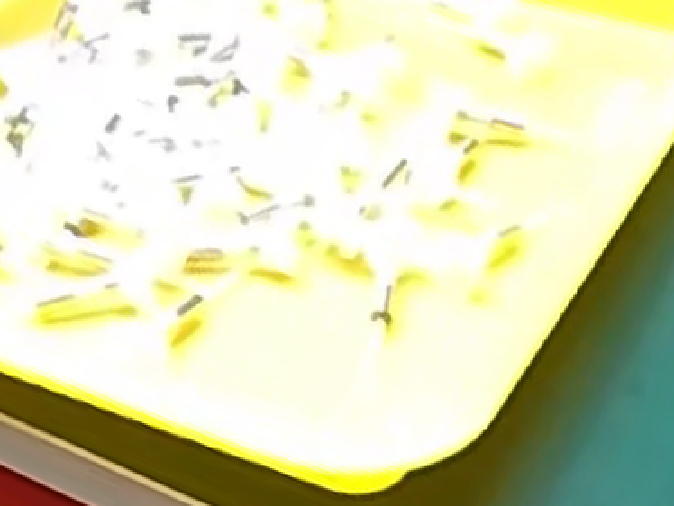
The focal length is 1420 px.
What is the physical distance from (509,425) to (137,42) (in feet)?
0.748

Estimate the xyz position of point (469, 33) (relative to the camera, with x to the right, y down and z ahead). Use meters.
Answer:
(0.051, -0.084, 0.553)

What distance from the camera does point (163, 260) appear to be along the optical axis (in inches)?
16.64

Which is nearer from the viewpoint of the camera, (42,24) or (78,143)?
(78,143)

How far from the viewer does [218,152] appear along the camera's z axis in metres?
0.466

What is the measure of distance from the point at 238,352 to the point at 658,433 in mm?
116

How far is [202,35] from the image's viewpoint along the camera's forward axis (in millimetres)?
536

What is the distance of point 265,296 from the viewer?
1.378 ft

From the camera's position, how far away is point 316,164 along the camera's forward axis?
46.3 cm

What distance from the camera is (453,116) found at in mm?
487

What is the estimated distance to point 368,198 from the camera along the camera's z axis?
0.434 m

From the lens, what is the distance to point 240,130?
47.7 centimetres

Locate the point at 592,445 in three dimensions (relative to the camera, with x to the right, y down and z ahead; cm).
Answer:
(6.7, 5.1, 37.2)

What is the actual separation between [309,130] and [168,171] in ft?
0.189

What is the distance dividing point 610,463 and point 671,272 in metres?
0.088

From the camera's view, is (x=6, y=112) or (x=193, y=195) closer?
(x=193, y=195)

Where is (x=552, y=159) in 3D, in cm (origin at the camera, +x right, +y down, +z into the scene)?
(7.2, -3.1, 48.1)

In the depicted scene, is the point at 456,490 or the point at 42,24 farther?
the point at 42,24

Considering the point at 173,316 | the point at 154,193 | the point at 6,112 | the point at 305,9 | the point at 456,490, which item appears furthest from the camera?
the point at 305,9

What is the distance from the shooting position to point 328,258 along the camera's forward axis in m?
0.437

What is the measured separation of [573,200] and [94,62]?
0.183 meters

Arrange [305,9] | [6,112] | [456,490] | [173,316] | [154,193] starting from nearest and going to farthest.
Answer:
[456,490] → [173,316] → [154,193] → [6,112] → [305,9]

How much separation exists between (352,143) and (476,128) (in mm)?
45
